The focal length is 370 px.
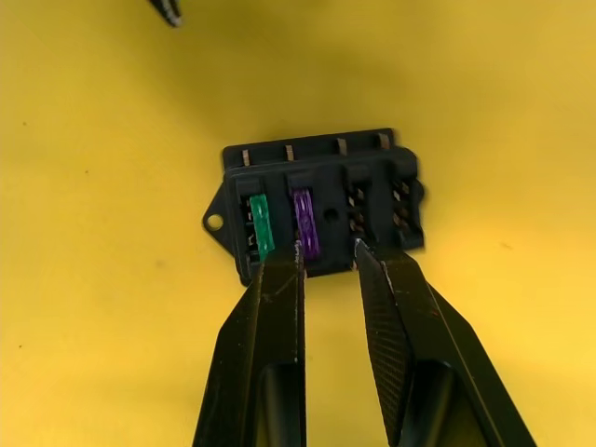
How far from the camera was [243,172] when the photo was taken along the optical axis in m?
0.120

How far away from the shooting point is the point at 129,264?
0.471 ft

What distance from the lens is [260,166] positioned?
122mm

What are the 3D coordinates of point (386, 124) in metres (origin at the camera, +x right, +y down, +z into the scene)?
(0.035, -0.039, 0.145)

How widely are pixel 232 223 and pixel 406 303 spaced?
2.79 inches

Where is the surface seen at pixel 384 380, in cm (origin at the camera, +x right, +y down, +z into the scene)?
(1.7, 3.2, 7.2)

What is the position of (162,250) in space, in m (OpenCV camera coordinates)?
(-0.054, 0.012, 0.144)

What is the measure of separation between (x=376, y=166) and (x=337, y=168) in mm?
14

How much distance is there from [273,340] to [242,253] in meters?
0.064

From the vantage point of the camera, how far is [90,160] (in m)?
0.138

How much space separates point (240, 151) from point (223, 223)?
0.028m

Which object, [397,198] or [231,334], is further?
[397,198]

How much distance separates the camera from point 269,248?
4.66 inches

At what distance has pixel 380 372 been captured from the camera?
0.075 m

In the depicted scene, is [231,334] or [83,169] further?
[83,169]

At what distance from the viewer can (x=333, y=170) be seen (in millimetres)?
124

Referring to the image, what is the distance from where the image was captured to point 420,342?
6.1 cm

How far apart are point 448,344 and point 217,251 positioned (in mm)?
101

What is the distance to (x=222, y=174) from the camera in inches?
5.63

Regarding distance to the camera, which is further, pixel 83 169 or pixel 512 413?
pixel 83 169
